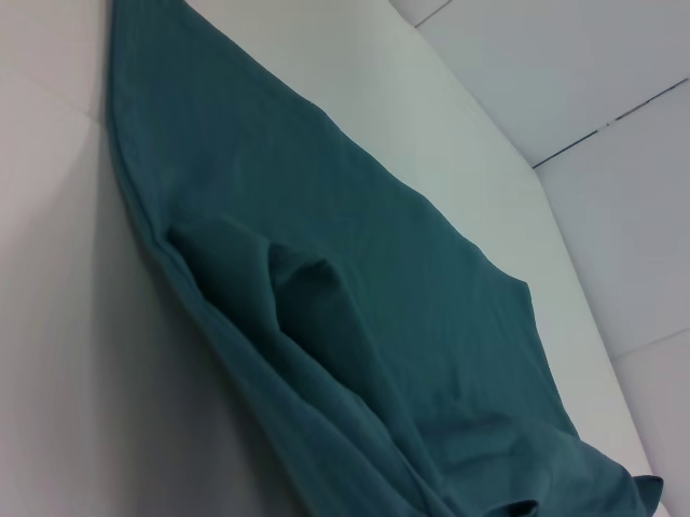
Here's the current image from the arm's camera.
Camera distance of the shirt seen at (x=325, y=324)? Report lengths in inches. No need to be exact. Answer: 13 inches
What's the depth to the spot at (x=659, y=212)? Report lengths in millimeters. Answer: 962 millimeters
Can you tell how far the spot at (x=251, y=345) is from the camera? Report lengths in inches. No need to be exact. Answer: 11 inches
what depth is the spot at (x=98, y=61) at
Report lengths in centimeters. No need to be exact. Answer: 32 centimeters
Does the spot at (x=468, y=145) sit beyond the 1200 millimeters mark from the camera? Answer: No
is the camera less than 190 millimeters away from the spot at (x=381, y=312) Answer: No
